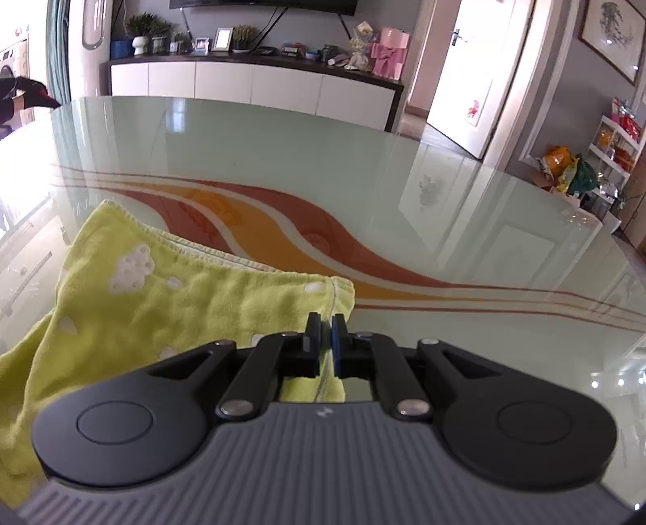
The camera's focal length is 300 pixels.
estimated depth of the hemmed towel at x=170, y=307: 6 inches
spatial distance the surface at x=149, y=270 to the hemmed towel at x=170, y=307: 1 inch
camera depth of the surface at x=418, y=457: 2 inches
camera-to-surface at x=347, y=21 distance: 56 inches
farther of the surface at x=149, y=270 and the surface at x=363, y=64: The surface at x=363, y=64
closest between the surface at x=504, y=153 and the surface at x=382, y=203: The surface at x=382, y=203
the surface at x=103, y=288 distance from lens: 5 inches
